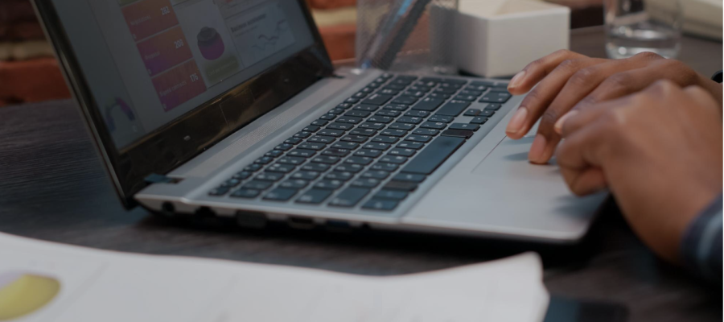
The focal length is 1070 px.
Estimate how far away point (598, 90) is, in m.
0.753
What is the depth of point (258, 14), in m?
0.968
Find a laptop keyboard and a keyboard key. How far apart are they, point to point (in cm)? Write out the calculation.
Laptop keyboard: pixel (370, 144), depth ~ 81.1 cm
Keyboard key: pixel (433, 155), depth ~ 77.5 cm
Gap across the image ~ 4.6 cm
Depth gap = 81.1 - 77.5 = 3.6 cm
Total distance = sqrt(gap across the image**2 + depth gap**2) = sqrt(4.6**2 + 3.6**2) = 5.8 cm
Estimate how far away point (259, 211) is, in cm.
70.0
